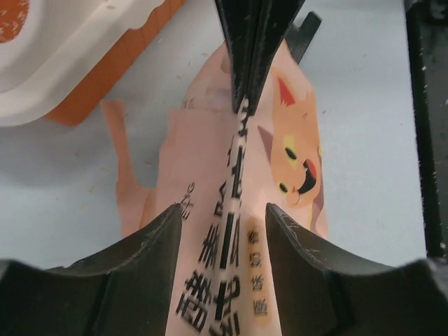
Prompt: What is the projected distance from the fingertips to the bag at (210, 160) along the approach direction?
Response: 3.3 centimeters

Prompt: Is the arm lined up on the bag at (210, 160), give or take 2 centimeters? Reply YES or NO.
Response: YES

